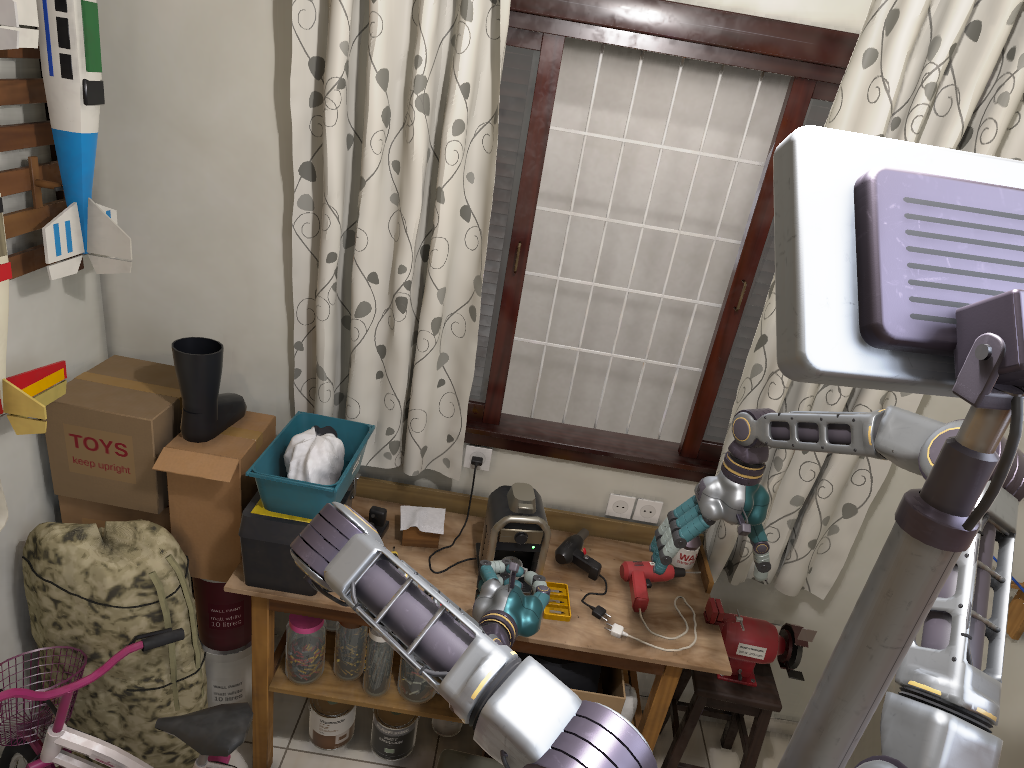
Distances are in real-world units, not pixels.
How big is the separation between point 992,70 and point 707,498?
1153mm

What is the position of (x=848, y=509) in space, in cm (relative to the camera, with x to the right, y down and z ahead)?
(102.8, 38.3, 208.4)

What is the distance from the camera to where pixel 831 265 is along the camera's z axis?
21.46 inches

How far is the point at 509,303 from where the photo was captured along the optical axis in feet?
6.474

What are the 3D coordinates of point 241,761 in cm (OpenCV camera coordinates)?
(-85.7, 119.7, 216.3)

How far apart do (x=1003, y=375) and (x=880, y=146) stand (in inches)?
8.46

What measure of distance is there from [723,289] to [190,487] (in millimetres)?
2695

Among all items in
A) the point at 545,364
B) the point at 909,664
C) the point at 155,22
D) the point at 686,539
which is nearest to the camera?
the point at 909,664

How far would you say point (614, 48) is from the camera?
10.134ft

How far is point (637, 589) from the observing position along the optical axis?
1951mm

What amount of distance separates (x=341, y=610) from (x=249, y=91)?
4.488ft

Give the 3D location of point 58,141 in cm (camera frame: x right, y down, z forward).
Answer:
(-102.8, -55.0, 154.7)

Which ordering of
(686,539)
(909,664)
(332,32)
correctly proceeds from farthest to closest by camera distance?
(332,32) → (686,539) → (909,664)

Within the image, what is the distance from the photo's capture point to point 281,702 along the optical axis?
7.783 ft

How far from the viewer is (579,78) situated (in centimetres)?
315.0

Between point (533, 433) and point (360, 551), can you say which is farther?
point (533, 433)

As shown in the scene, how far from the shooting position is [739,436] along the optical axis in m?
1.374

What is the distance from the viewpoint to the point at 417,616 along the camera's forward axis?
920mm

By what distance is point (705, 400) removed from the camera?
2062 millimetres

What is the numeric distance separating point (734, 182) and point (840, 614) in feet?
6.587

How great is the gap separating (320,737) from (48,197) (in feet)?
5.847

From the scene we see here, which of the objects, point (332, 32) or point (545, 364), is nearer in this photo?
point (332, 32)

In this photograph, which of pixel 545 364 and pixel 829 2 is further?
pixel 545 364
